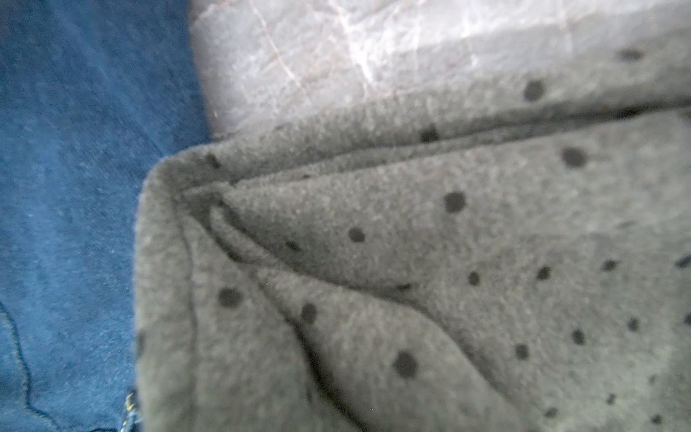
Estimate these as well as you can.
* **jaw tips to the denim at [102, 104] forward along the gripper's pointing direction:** 0.010 m
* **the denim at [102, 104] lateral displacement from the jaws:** 0.067 m left
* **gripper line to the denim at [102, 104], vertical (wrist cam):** 0.084 m up
